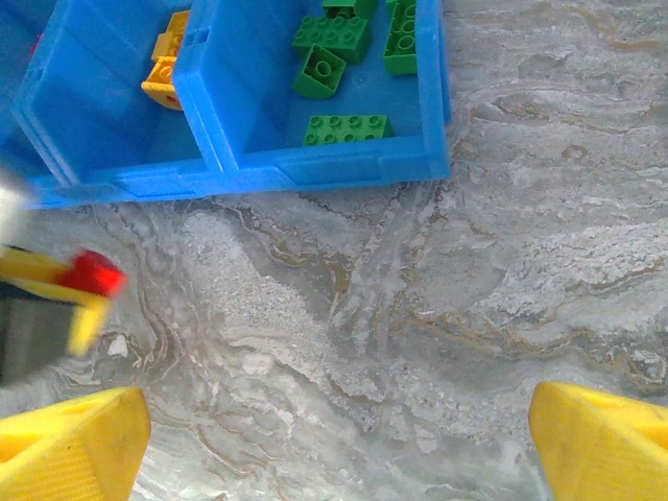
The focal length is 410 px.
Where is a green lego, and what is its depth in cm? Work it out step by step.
Location: (344, 37)
Edges: (297, 32), (370, 42)
Apparent size = sqrt((370 - 297)**2 + (42 - 32)**2) = 74 px
Real size ~ 6.6 cm
Depth = focal length * real size / apparent size = 410 * 6.6 / 74 = 36.6 cm
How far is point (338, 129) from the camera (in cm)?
31.1
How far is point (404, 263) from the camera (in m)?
0.281
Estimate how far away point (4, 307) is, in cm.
20.8
